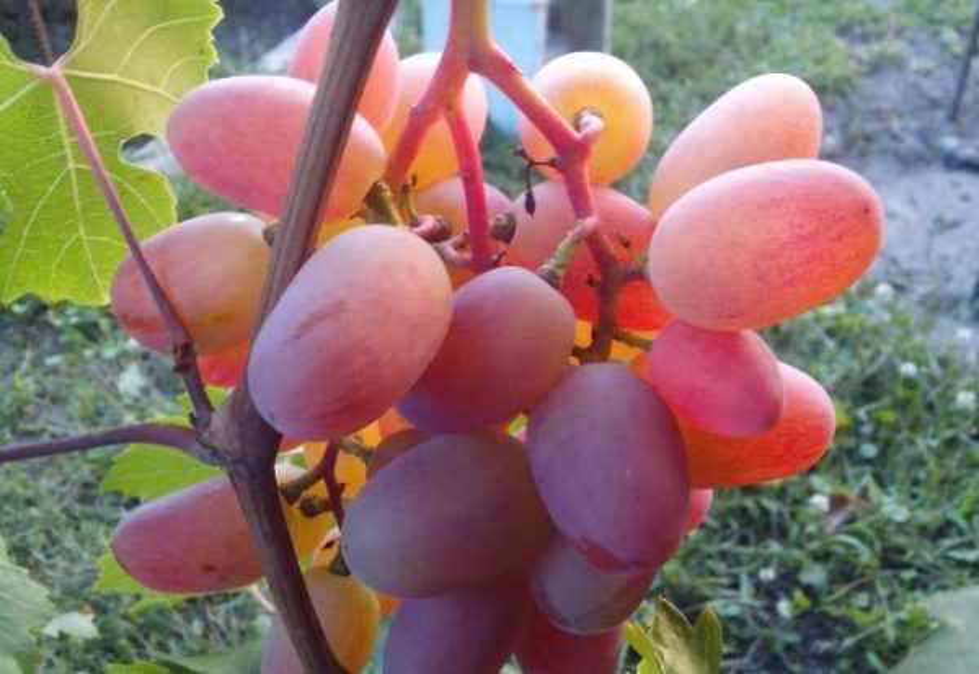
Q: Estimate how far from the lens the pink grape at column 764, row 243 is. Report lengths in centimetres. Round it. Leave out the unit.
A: 22
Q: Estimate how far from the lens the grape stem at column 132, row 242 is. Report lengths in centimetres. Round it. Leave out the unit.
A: 24
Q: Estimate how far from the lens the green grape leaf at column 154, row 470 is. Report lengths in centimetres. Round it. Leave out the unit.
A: 31
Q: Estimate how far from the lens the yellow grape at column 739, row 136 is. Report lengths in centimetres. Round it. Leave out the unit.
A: 24
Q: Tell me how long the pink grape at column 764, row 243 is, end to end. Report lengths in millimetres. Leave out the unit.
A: 31
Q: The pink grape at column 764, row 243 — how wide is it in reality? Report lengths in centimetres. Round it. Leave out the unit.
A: 2
